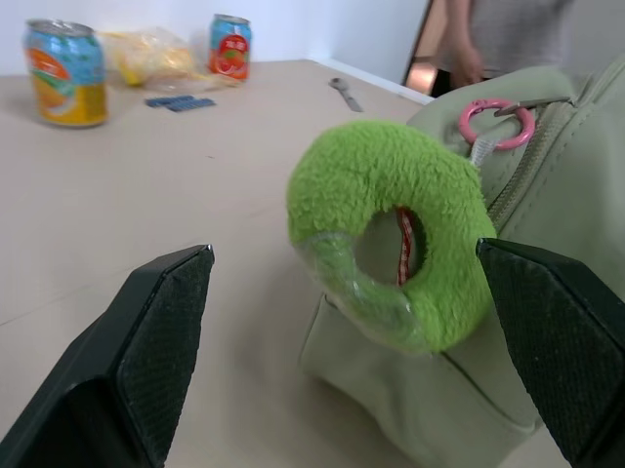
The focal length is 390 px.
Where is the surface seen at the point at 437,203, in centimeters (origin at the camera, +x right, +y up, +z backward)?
(3.7, 1.0, -11.5)

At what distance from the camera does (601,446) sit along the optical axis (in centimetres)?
6.2

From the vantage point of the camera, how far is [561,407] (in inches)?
2.76

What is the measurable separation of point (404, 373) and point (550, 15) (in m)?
1.22

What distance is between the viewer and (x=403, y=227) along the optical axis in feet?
0.40

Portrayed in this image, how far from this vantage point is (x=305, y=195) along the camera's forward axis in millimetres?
117

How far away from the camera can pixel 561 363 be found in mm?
70

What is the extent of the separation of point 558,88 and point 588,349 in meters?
0.11

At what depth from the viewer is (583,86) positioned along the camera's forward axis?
130mm

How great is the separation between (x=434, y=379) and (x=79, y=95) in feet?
1.28

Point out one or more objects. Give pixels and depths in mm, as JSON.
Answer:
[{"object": "keychain", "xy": [391, 235], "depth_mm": 127}]

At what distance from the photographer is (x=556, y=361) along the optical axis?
7.1cm

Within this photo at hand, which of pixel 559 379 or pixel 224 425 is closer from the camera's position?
pixel 559 379

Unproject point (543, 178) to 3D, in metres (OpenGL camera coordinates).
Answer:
(0.073, 0.018, -0.121)

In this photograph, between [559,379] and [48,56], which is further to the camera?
[48,56]

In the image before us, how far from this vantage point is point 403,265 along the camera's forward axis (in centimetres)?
12.3

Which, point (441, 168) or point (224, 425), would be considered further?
point (224, 425)

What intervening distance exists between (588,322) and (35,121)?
45.8 centimetres
